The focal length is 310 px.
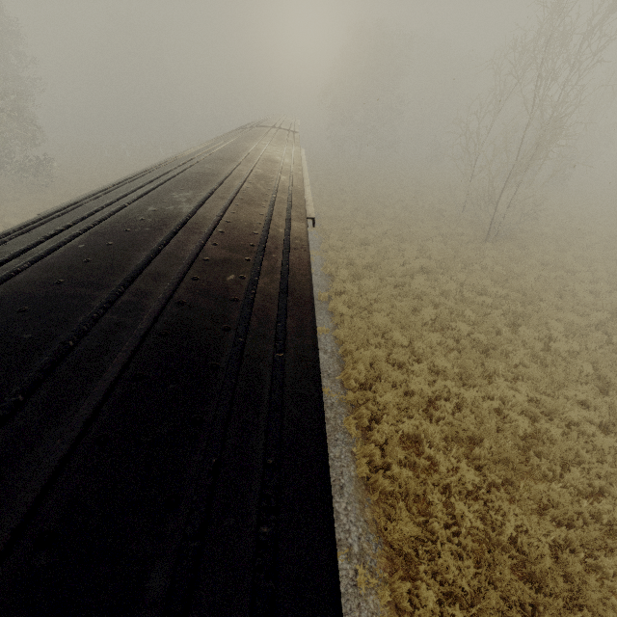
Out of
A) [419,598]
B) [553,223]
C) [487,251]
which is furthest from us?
[553,223]

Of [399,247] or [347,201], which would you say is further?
[347,201]

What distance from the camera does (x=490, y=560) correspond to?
537cm

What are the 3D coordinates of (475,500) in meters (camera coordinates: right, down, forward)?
(3.45, 3.97, 6.37)

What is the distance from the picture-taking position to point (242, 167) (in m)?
6.01

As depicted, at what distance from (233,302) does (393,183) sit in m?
31.7

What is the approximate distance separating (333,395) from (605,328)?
34.7ft

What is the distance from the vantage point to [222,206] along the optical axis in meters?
3.83

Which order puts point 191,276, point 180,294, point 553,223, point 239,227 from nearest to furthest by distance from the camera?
point 180,294 → point 191,276 → point 239,227 → point 553,223

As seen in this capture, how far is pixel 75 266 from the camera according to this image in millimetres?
2283

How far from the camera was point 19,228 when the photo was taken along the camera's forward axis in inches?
134

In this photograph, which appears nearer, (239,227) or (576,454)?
(239,227)

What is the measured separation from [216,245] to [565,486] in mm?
8531

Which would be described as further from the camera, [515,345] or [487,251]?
[487,251]

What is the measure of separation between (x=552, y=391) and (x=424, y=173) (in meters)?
31.5

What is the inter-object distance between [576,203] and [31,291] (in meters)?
32.8

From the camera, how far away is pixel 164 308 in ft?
6.44

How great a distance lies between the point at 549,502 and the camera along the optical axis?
20.6ft

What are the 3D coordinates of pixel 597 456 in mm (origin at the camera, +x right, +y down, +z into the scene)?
(6369, 3264, 6805)

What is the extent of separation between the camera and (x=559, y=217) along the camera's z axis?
21188 millimetres
